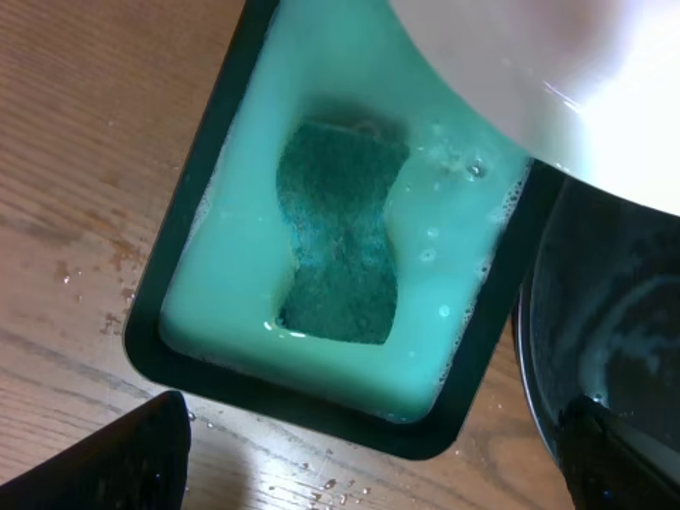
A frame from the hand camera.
Q: How far do you reckon the point at [459, 387] is from the point at [105, 38] in m?
A: Roughly 0.278 m
Q: Range to the point at [295, 95] in m?
A: Roughly 0.259 m
Q: Depth estimate for the point at [105, 38], please. Answer in m.
A: Roughly 0.254 m
Q: Could you check if the point at [403, 288] is closer to the camera than 0.6 m?
A: Yes
Q: How far does the camera sit from the point at [210, 68] in m?
A: Roughly 0.260 m
